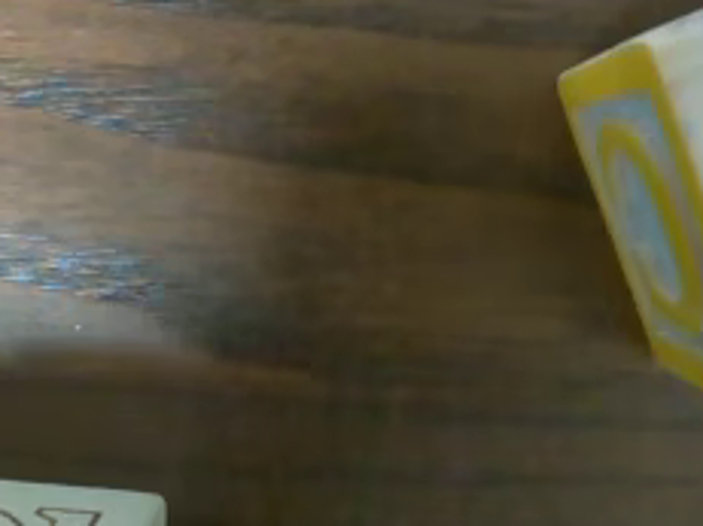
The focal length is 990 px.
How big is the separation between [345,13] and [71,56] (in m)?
0.028

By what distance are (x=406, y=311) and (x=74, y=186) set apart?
36 mm

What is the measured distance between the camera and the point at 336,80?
99 mm

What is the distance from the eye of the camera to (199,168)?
10.0cm

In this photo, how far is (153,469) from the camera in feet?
0.332

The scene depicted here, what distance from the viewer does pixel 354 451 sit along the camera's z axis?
0.101 meters

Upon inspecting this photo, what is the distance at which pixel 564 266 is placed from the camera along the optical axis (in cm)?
10.0

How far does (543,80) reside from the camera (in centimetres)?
9.9

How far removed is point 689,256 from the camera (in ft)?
0.254

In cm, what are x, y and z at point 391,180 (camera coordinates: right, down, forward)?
(0.3, -0.8, 9.9)

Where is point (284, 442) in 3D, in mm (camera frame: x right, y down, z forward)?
(-7, 18, 101)

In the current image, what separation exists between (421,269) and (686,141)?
0.115 ft

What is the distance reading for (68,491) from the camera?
9.8cm

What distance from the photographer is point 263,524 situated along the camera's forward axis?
102mm

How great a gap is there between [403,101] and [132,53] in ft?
0.091

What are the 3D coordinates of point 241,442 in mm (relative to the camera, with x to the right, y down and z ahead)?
(-12, 19, 101)

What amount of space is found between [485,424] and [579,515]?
0.013 m
